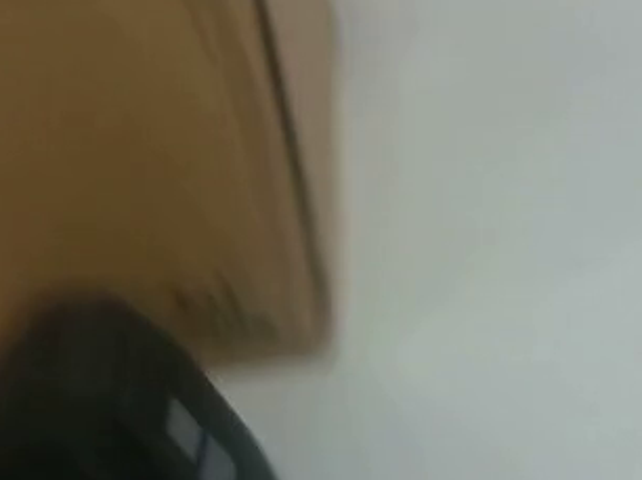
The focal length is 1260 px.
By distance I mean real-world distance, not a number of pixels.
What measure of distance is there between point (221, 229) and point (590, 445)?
117 millimetres

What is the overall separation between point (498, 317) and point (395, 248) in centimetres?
5.7

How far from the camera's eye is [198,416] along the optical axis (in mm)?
280

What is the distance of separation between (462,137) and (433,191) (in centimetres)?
4.0

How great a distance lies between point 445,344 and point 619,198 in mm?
95

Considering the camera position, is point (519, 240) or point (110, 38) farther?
point (519, 240)

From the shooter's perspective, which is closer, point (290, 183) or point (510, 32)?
point (290, 183)

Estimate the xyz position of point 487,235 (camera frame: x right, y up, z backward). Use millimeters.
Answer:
(57, 2, -433)

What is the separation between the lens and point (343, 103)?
53.5cm

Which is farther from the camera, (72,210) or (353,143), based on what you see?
(353,143)

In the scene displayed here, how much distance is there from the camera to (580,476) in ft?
1.071

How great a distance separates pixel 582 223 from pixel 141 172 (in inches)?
6.50

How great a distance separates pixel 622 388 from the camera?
0.353 metres

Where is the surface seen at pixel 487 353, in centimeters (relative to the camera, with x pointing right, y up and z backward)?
(5.0, -3.4, -37.8)

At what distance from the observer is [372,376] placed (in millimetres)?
380

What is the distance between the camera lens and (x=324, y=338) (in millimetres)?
390

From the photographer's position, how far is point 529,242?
42.4cm

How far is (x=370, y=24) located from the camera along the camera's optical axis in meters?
0.601

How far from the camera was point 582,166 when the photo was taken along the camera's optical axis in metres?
0.459

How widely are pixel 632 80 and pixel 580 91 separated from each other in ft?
0.069

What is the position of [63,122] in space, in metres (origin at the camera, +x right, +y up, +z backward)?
(-0.064, 0.029, -0.323)
